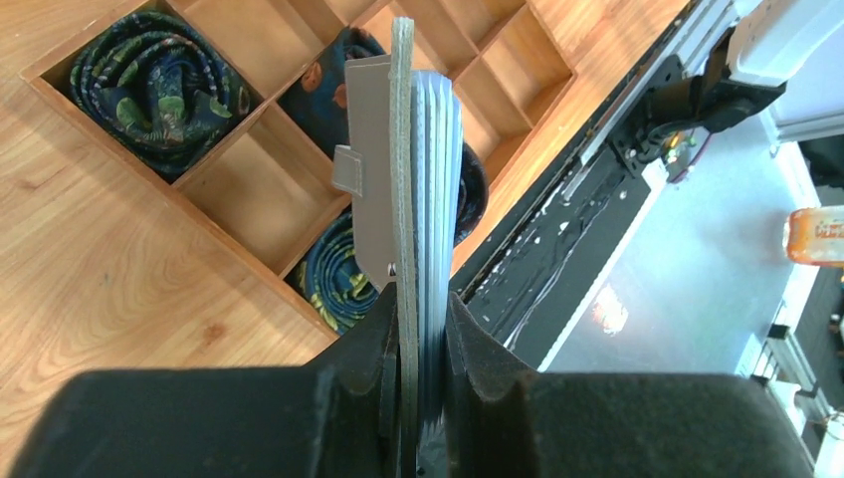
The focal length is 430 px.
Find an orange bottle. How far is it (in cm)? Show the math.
Position in the image: (813, 239)
Opposite edges: (813, 208), (813, 264)
Size in pixels = 264 - 208 = 56 px
Real size ≈ 9.6 cm
Depth = focal length × real size / size in pixels = 430 × 9.6 / 56 = 73.7 cm
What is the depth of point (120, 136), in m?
0.23
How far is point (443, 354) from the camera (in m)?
0.11
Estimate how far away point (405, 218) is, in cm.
10.0
